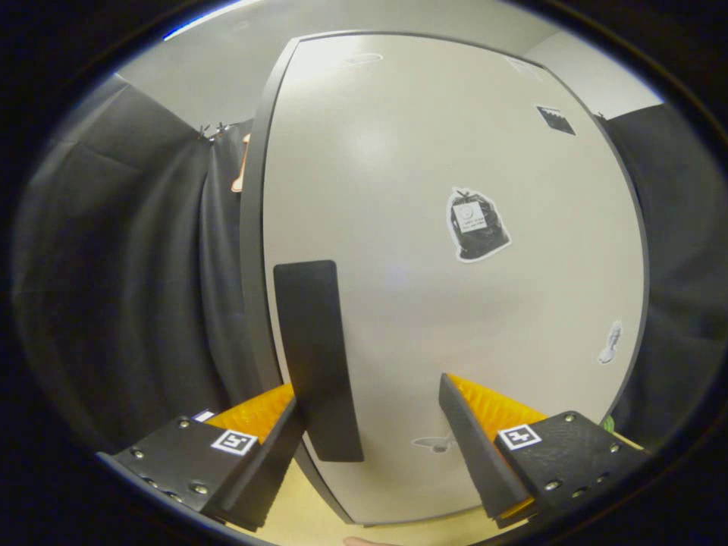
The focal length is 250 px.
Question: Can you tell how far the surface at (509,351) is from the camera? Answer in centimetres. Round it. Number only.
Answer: 13

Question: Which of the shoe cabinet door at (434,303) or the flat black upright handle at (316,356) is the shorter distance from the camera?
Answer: flat black upright handle

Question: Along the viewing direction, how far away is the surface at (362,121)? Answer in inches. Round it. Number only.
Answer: 5

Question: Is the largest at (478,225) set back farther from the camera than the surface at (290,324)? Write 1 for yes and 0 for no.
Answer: 1

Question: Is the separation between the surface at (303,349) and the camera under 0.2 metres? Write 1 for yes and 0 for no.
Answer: 1

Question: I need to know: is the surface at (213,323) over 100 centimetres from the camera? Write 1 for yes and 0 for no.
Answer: 0

